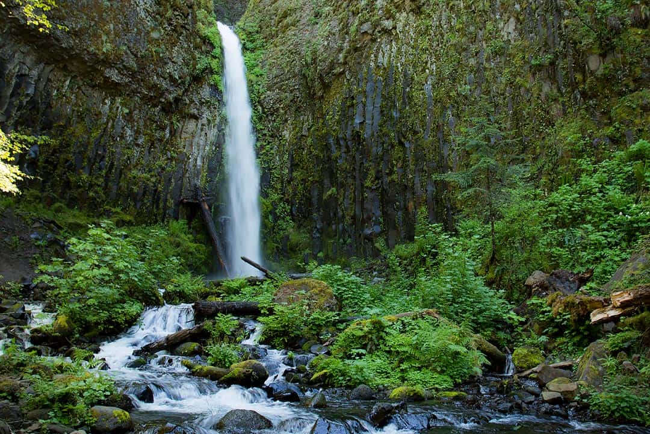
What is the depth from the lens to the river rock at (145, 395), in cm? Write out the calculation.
Opposite edges: (134, 394), (154, 394)
Physical size parallel to the image plane ≈ 26.7 cm
Apparent size = 154 - 134 = 20 px
Focal length ≈ 420 px
Depth = focal length * physical size / apparent size = 420 * 26.7 / 20 = 560.7 cm
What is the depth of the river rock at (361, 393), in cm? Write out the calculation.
Opposite edges: (349, 393), (373, 393)
Physical size parallel to the image plane ≈ 33.9 cm
Apparent size = 373 - 349 = 24 px
Depth = focal length * physical size / apparent size = 420 * 33.9 / 24 = 593.2 cm
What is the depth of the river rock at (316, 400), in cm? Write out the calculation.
Opposite edges: (304, 402), (327, 402)
Physical size parallel to the image plane ≈ 29.4 cm
Apparent size = 327 - 304 = 23 px
Depth = focal length * physical size / apparent size = 420 * 29.4 / 23 = 536.9 cm
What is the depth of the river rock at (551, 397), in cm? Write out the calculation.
Opposite edges: (541, 396), (562, 399)
Physical size parallel to the image plane ≈ 27.3 cm
Apparent size = sqrt((562 - 541)^2 + (399 - 396)^2) = 21 px
Depth = focal length * physical size / apparent size = 420 * 27.3 / 21 = 546.0 cm
